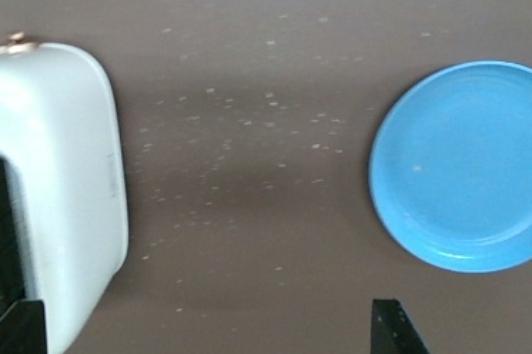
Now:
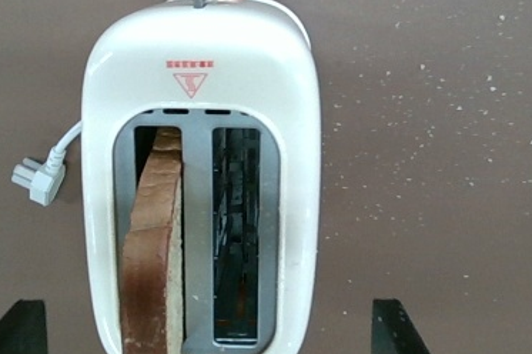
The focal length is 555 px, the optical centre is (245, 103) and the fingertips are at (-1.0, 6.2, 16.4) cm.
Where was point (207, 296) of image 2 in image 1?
out of view
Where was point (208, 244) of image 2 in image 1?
out of view
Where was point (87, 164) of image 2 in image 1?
out of view
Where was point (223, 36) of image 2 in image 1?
out of view
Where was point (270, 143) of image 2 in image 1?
[11, 168]
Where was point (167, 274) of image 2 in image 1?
out of view
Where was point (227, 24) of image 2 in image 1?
out of view
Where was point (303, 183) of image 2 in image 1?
[46, 198]
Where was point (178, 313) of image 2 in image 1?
out of view
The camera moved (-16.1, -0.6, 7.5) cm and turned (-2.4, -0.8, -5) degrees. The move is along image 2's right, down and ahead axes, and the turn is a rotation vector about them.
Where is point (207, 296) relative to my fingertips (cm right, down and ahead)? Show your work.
Same point in image 1: out of view, so can't triangulate
Estimated depth ≈ 30.7 cm
Right of the camera = (x - centre x) × depth / focal length = (207 - 245) × 30.7 / 555 = -2.1 cm
Down from the camera = (y - centre y) × depth / focal length = (296 - 103) × 30.7 / 555 = 10.7 cm
From the fingertips = (right, down, depth) - fingertips = (-2.1, 10.7, 30.7) - (-1.0, 6.2, 16.4) = (-1.1, 4.5, 14.3) cm
Between the fingers? no
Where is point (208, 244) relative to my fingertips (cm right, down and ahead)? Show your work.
Same point in image 1: out of view, so can't triangulate
Estimated depth ≈ 30.2 cm
Right of the camera = (x - centre x) × depth / focal length = (208 - 245) × 30.2 / 555 = -2.0 cm
Down from the camera = (y - centre y) × depth / focal length = (244 - 103) × 30.2 / 555 = 7.7 cm
From the fingertips = (right, down, depth) - fingertips = (-2.0, 7.7, 30.2) - (-1.0, 6.2, 16.4) = (-1.0, 1.5, 13.8) cm
Between the fingers? no
